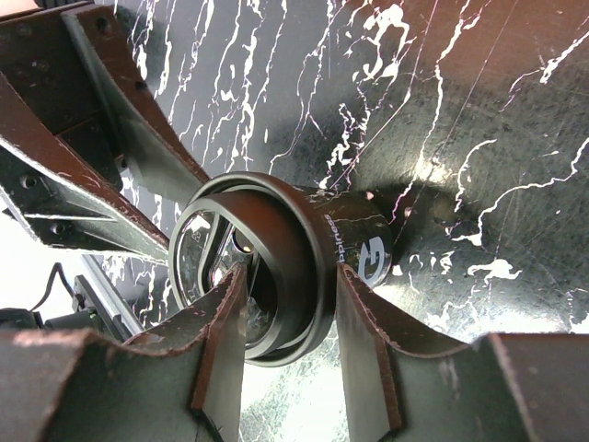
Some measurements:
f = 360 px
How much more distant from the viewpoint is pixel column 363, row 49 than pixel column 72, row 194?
1.9 inches

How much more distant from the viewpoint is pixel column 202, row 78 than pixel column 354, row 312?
9.2 inches

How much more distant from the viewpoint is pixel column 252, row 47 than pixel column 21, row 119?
5.2 inches

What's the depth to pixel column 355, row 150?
9.0 inches

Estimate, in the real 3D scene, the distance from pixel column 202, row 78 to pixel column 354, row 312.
11.8 inches

